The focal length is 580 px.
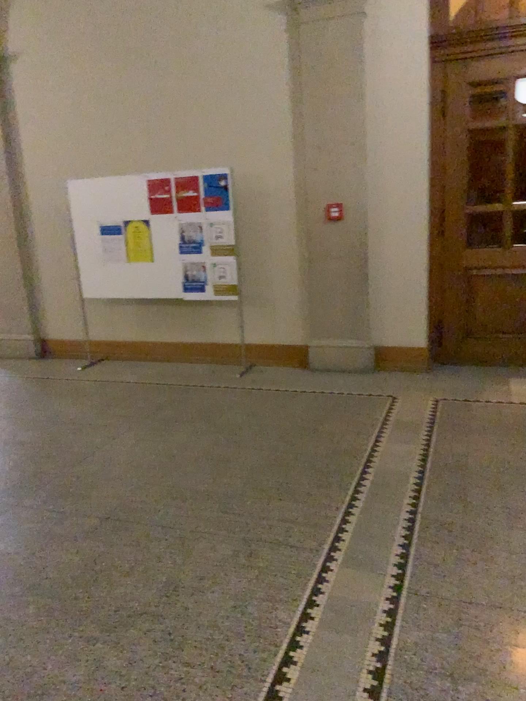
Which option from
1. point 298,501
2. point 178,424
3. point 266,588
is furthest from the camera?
point 178,424

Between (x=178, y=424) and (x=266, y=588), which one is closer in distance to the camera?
(x=266, y=588)

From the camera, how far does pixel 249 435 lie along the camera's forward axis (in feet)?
13.4

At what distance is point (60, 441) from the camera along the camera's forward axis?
4195 millimetres

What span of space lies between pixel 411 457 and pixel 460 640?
1569 millimetres

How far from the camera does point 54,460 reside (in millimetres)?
3873

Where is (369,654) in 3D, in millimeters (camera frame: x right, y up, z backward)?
(381, -1100, -2061)

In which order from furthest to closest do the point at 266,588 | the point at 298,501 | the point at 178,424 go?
the point at 178,424, the point at 298,501, the point at 266,588

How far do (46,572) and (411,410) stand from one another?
2790 mm

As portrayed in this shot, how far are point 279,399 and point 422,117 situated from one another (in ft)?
8.72

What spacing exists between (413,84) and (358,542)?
12.8 feet

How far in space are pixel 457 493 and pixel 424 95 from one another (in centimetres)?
341

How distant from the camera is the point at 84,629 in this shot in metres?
2.26

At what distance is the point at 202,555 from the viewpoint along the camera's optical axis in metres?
2.70

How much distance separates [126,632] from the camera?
88.0 inches

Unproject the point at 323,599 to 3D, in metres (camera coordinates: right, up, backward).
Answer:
(0.25, -1.03, -2.34)

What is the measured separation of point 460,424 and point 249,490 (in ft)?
5.45

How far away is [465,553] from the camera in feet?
8.54

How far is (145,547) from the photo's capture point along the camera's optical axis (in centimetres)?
279

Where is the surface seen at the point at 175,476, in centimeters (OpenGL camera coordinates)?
(-52, -81, -353)

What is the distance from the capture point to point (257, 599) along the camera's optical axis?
2.37 meters
